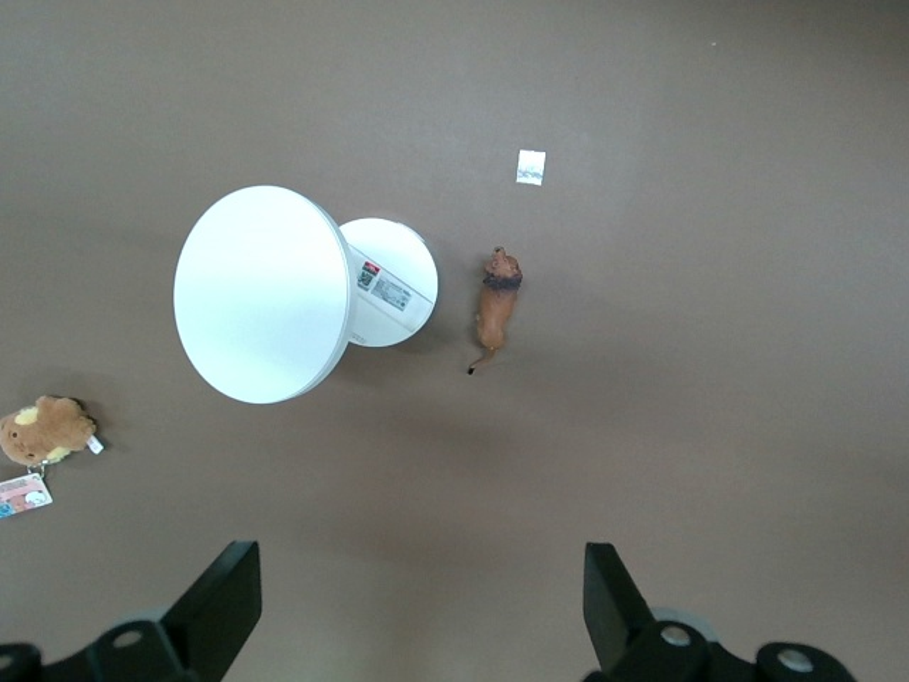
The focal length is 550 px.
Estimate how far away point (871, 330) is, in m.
0.544
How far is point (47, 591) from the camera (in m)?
0.603
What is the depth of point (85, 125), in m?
0.502
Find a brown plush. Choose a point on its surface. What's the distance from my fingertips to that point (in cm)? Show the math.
Where the fingertips would meet: at (424, 555), depth ≈ 16.4 cm
Brown plush: at (39, 434), depth ≈ 53.3 cm
Ahead = object depth - fingertip depth = 53.3 - 16.4 = 36.9 cm
Right of the fingertips ≈ -40.0 cm
Down from the fingertips ≈ 2.3 cm
Total distance = √(ahead² + right² + down²) = √(36.9² + (-40.0)² + 2.3²) = 54.5 cm
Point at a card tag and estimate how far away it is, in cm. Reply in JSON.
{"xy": [23, 493], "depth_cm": 57.8}
